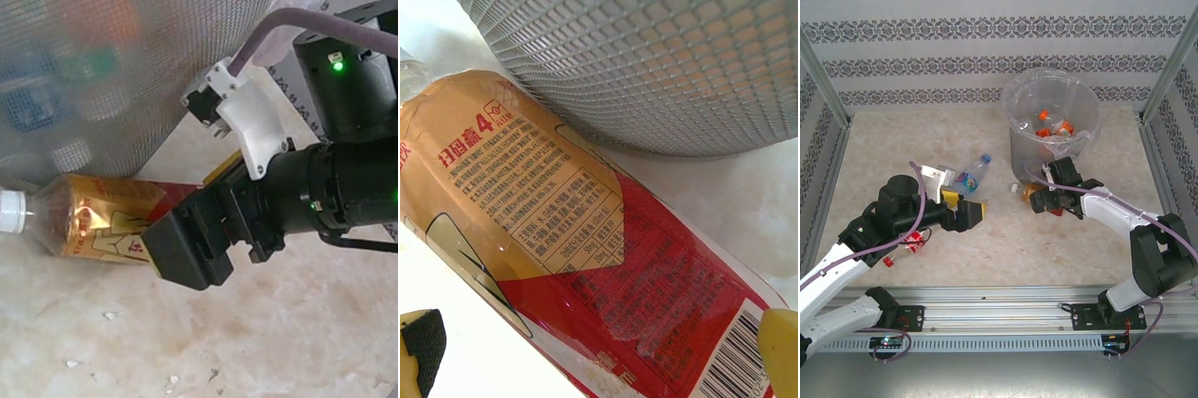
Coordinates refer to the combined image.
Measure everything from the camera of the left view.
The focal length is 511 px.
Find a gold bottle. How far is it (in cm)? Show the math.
Pixel: (104, 216)
Edges: (88, 258), (96, 177)
Apparent size = sqrt((96 - 88)^2 + (258 - 177)^2) = 81 px
Real size ≈ 6.3 cm
Distance = focal length * real size / apparent size = 511 * 6.3 / 81 = 39.7 cm
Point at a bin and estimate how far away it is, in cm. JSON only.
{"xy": [78, 60], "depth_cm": 31.4}
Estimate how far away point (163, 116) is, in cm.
37.5
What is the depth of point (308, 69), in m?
0.270
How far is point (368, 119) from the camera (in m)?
0.268
